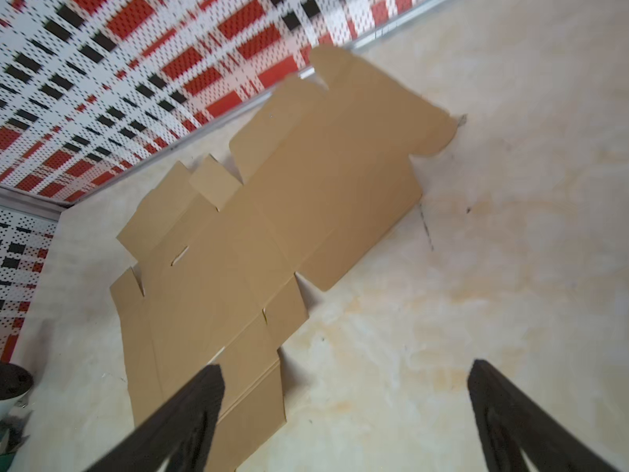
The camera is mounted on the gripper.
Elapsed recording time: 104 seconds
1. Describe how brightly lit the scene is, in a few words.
Brightly and evenly lit.
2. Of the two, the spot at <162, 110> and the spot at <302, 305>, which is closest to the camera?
The spot at <302, 305>
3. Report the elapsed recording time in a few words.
104 seconds
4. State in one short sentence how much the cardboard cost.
I can't tell from the photo what the cardboard cost.
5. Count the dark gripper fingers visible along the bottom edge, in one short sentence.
There are two dark gripper fingers.
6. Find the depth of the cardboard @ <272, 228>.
30 cm
